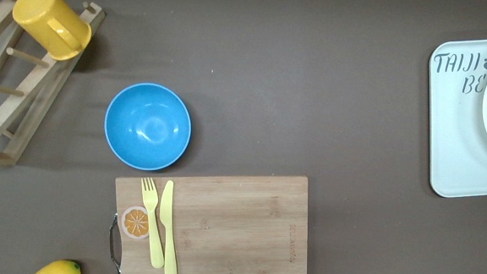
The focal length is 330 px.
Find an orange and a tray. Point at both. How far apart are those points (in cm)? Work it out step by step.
Orange: at (135, 216), depth ~ 55.9 cm
Tray: at (467, 167), depth ~ 57.8 cm
Difference in the image plane ~ 58.9 cm
Depth difference = 57.8 - 55.9 = 1.9 cm
Straight-line distance = sqrt(difference in the image plane**2 + depth difference**2) = sqrt(58.9**2 + 1.9**2) = 58.9 cm
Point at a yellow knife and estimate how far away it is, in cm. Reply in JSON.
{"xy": [166, 199], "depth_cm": 55.7}
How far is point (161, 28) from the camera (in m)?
0.544
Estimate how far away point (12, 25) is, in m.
0.520
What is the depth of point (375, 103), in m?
0.565
